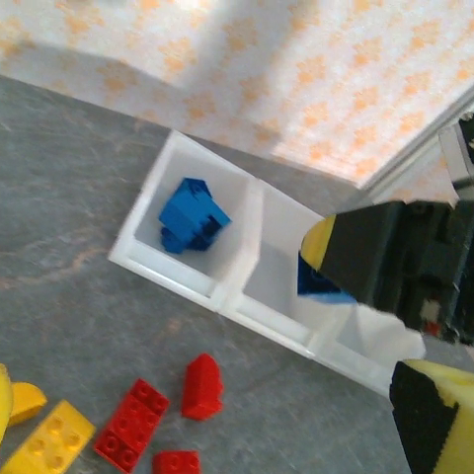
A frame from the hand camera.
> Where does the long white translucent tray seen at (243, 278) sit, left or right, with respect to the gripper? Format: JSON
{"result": "right"}
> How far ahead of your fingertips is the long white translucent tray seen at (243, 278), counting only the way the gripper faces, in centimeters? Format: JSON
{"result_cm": 26.3}
